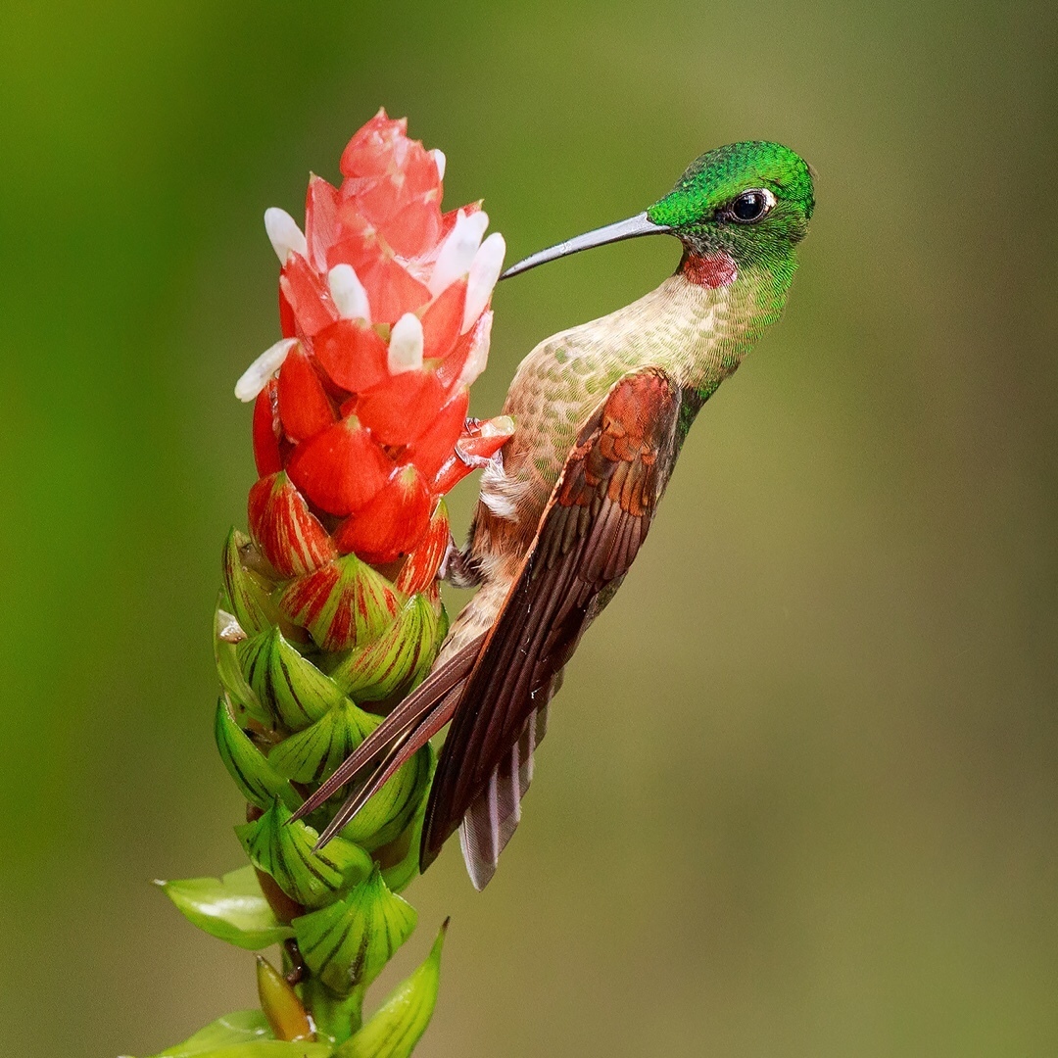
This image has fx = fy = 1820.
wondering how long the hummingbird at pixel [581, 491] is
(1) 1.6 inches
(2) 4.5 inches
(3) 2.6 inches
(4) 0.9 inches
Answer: (2)
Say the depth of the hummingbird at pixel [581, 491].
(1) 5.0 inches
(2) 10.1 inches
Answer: (2)
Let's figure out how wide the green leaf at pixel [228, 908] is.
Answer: 0.4 inches
